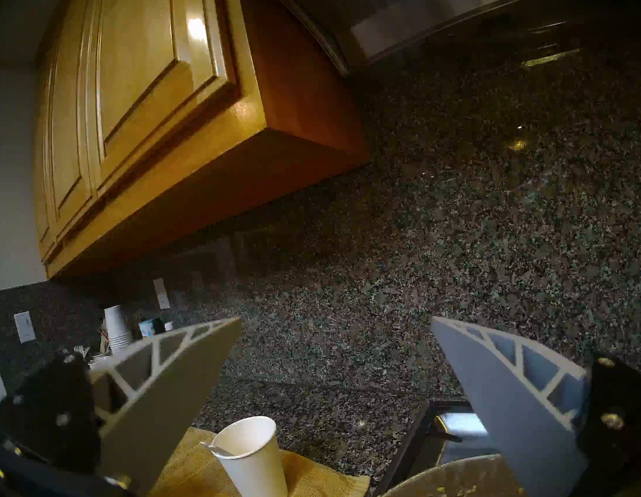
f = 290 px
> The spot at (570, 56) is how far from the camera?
about 12 in
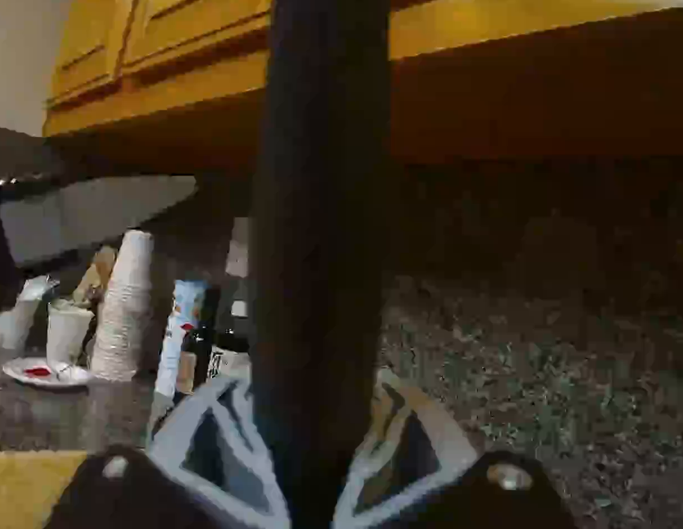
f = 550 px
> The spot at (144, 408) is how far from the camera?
about 37 in
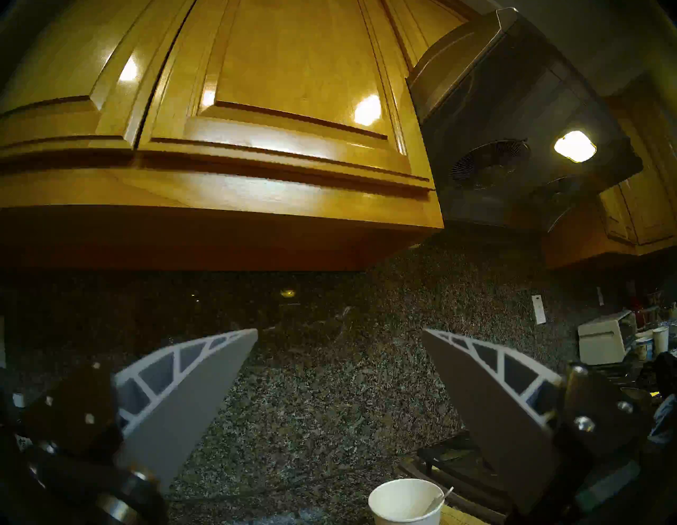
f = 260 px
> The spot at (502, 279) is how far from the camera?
about 34 in
